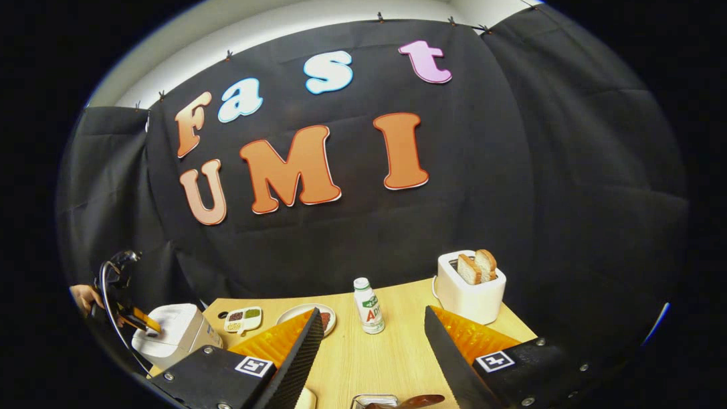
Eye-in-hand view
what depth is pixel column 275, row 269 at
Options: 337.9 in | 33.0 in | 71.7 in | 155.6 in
33.0 in

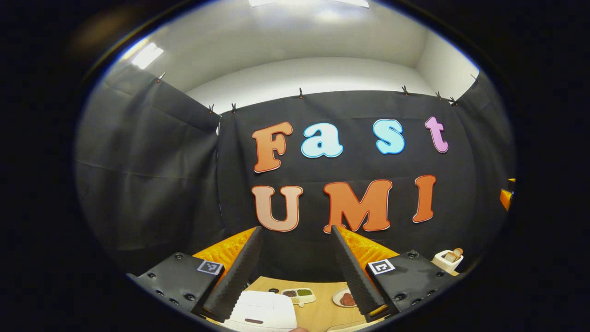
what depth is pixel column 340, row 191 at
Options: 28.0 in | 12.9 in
28.0 in

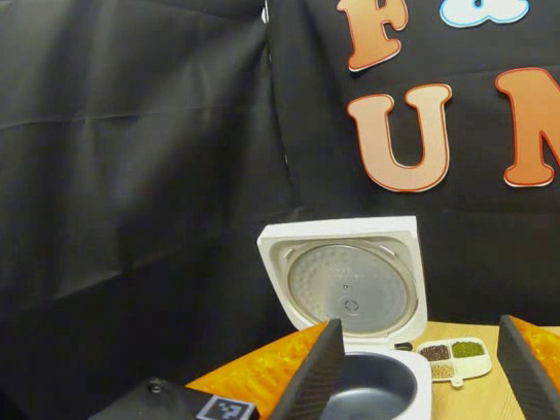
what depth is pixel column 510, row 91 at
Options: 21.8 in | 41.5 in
21.8 in

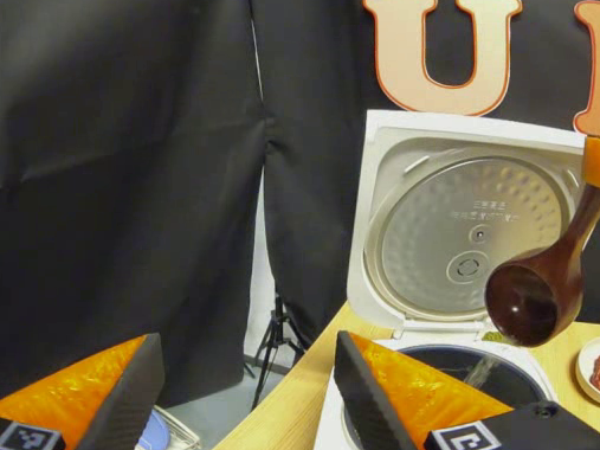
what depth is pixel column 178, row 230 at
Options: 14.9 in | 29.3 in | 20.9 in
29.3 in

